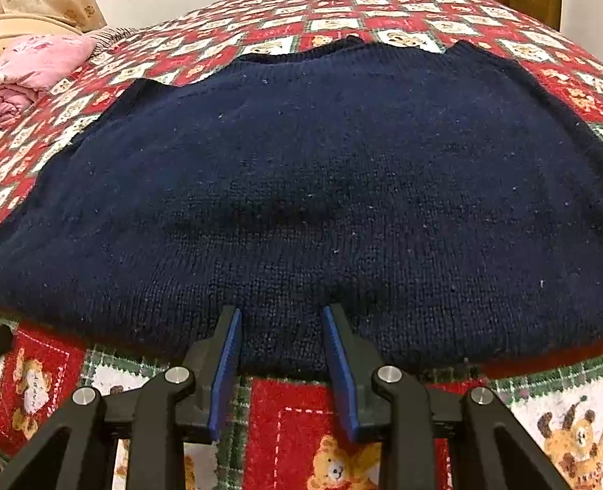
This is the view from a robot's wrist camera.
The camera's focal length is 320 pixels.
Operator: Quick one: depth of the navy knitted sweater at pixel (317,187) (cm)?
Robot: About 14.7 centimetres.
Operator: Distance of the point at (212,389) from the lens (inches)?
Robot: About 2.9 inches.
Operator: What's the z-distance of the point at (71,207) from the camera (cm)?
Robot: About 17.2 centimetres.
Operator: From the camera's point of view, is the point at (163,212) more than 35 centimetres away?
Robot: Nope.
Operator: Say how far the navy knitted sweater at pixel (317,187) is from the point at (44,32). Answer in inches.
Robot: About 72.4 inches.
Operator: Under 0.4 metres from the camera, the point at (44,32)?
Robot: Nope.
